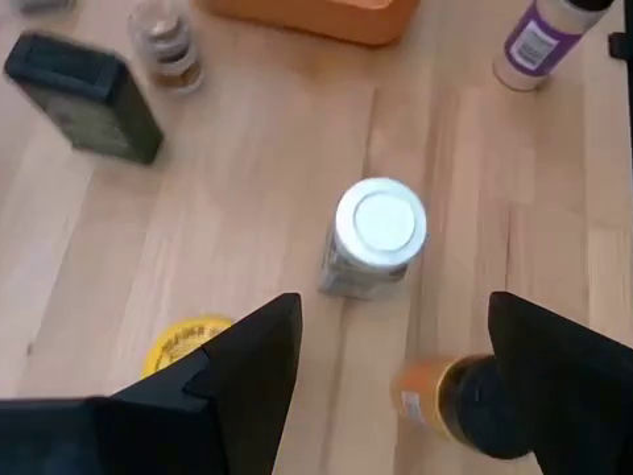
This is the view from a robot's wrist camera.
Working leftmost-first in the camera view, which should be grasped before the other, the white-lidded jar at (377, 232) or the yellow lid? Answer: The yellow lid.
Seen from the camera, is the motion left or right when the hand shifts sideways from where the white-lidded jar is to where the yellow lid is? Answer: Left.
